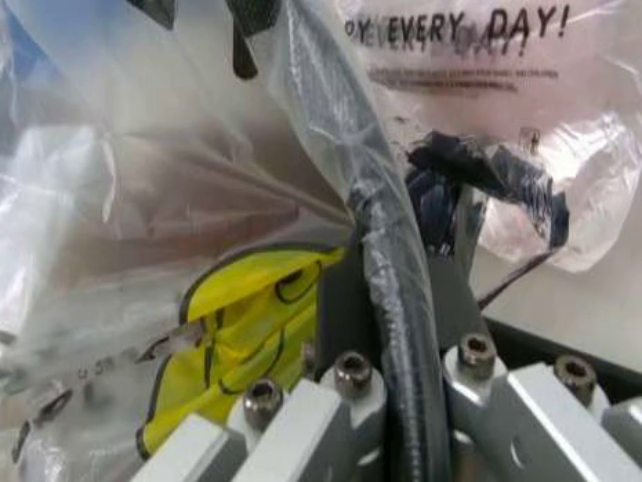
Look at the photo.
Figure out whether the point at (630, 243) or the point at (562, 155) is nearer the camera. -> the point at (562, 155)
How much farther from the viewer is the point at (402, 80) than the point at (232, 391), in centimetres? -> 21.4 centimeters
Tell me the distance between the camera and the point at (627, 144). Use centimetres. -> 25.3 centimeters
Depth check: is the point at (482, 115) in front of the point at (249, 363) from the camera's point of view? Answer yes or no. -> no
